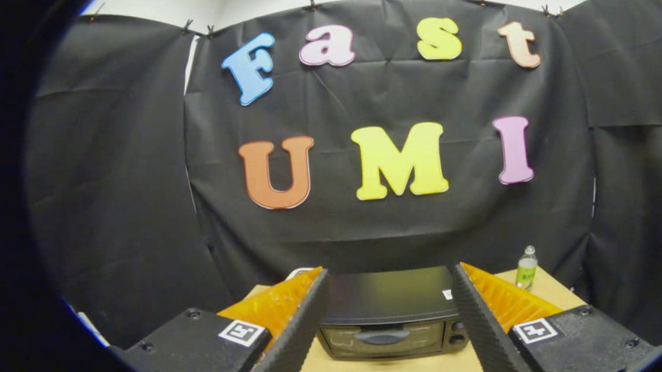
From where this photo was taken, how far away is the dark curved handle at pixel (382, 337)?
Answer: 39.7 centimeters.
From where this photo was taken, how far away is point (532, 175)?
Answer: 73.0 centimeters.
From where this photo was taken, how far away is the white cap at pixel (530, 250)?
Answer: 49.9 centimeters.
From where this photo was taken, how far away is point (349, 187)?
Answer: 90.5 centimeters.
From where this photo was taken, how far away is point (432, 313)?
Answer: 39.9 centimeters.
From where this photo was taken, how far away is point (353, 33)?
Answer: 85.2 centimeters.
